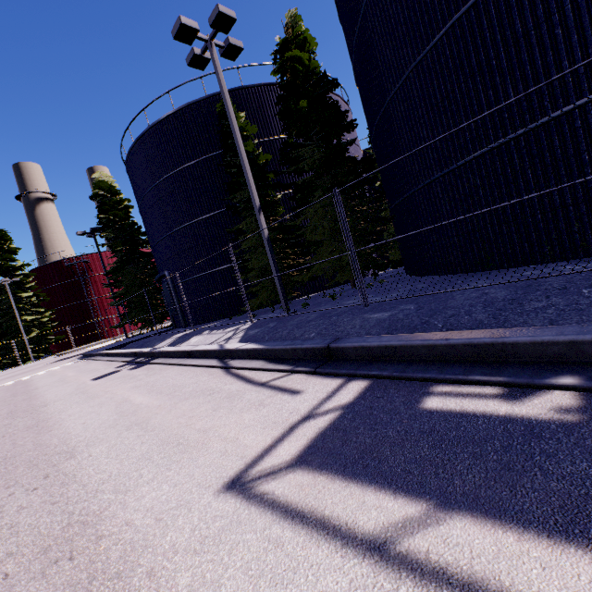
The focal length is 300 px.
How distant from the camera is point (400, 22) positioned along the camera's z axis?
830 centimetres

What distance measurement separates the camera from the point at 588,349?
2.39m

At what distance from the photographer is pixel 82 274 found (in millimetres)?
40969

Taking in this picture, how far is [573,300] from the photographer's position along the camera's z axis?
419 cm

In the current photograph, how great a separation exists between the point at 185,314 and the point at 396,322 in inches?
668

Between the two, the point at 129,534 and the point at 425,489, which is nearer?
the point at 425,489

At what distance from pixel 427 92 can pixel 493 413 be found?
9032 millimetres

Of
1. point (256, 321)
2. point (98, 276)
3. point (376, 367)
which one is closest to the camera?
point (376, 367)

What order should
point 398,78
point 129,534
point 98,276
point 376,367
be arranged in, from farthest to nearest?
1. point 98,276
2. point 398,78
3. point 376,367
4. point 129,534

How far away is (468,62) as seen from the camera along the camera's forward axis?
6961 mm

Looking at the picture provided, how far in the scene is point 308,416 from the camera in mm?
2975

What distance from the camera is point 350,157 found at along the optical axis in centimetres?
1298

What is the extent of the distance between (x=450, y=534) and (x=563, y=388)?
1.59 meters

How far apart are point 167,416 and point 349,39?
14.9m

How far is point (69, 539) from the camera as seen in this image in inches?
84.6

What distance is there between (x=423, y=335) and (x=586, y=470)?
6.77 ft

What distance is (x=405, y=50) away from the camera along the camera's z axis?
844 cm

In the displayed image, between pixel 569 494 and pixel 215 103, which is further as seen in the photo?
pixel 215 103

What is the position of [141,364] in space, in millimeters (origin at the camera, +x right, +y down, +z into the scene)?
(-5046, 2244, 9641)

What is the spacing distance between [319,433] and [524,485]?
4.82 ft

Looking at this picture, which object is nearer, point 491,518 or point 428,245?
point 491,518

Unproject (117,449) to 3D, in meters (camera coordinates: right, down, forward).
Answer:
(-2.11, 1.81, 3.50)

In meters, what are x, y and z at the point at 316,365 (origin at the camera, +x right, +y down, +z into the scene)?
(0.30, 1.01, 4.26)
